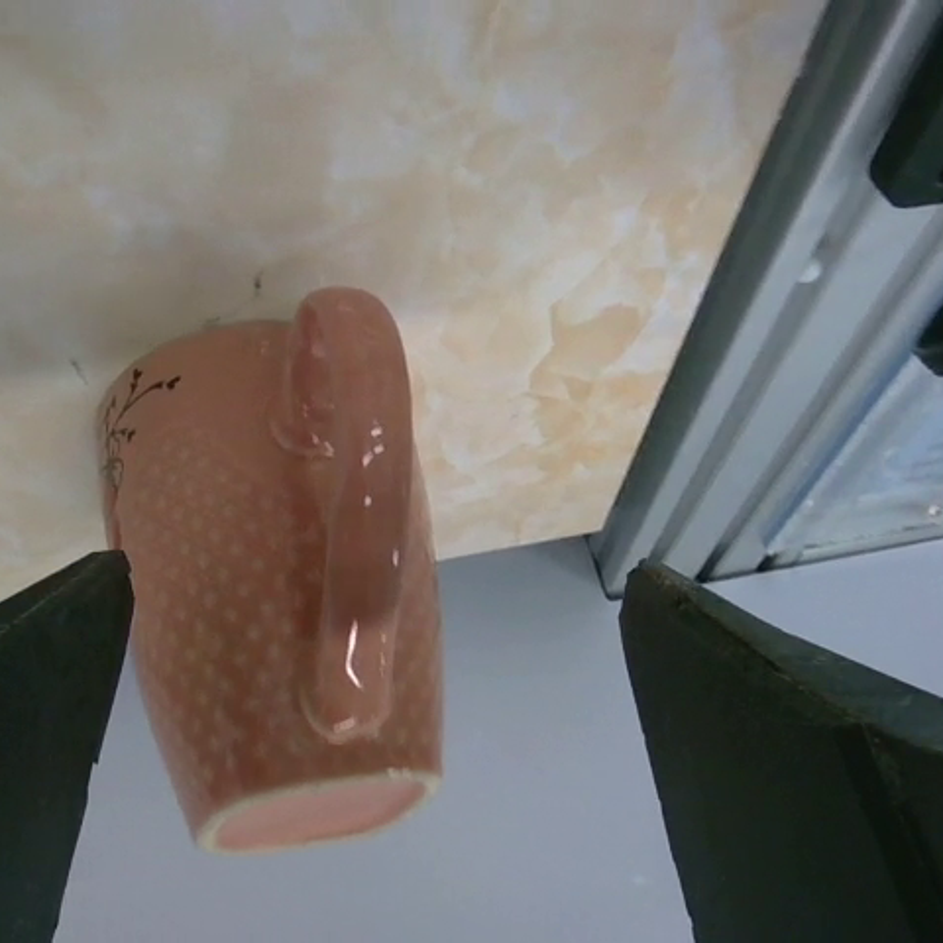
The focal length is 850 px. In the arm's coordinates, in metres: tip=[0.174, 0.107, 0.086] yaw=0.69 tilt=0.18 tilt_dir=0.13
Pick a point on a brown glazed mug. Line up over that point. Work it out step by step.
Brown glazed mug: at (260, 470)
Spot straight below the gripper: (367, 569)
Offset right in the image ~ -0.018 m
Offset up in the image ~ -0.014 m, ignoring height (the point only appears above the landing spot because of the viewpoint)
Image right, in the arm's axes = (cos(yaw), sin(yaw)) = (cos(0.69), sin(0.69)) = (0.771, 0.637)
Image up, in the arm's axes = (-sin(yaw), cos(yaw)) = (-0.637, 0.771)
Move = offset right * image right + offset up * image up = -0.018 * (0.771, 0.637) + (-0.014) * (-0.637, 0.771) = (-0.005, -0.022) m
Target = tip + move = (0.174, 0.107) + (-0.005, -0.022) = (0.169, 0.085) m
Length of the move = sqrt((-0.005)**2 + (-0.022)**2) = 0.023 m
Lined up already (within 0.02 m)? 0.023 >= 0.02, so no
